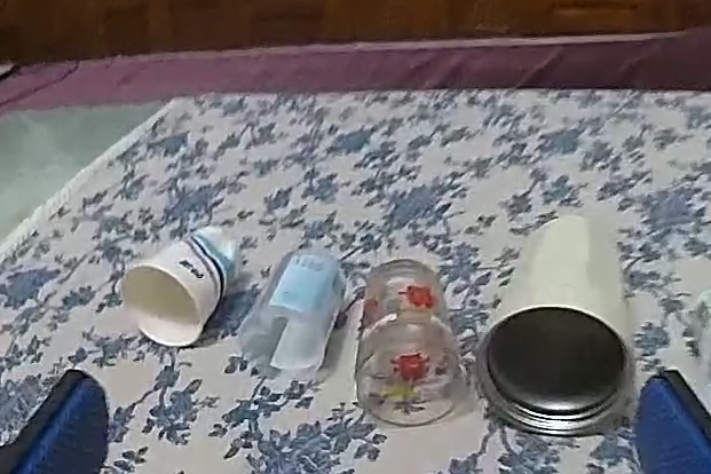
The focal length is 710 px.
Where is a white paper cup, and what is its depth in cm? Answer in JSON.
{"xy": [175, 289], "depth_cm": 49.0}
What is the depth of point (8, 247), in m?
0.677
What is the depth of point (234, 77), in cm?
144.8
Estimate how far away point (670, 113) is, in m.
0.756
